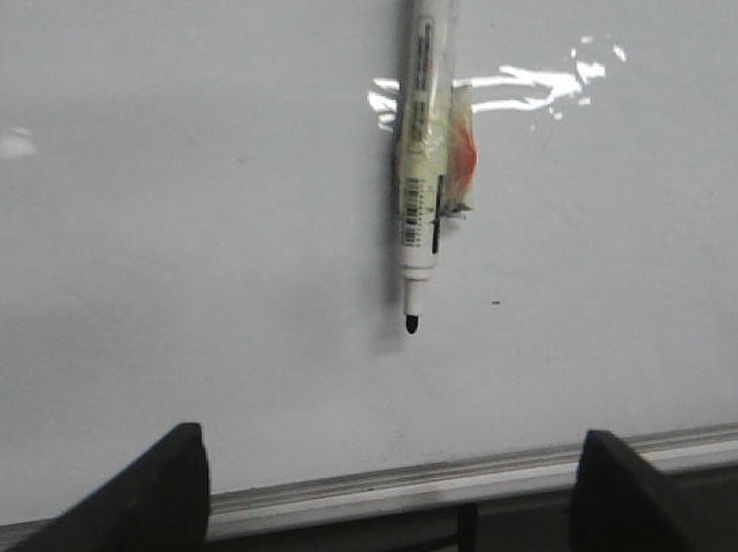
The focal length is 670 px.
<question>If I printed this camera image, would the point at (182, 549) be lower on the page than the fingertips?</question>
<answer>yes</answer>
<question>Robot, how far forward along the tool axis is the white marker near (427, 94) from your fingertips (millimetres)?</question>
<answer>133</answer>
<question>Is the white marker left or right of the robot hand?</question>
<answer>right</answer>
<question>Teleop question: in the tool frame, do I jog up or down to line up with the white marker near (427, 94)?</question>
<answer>up</answer>
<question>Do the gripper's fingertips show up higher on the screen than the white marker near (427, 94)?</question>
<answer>no</answer>
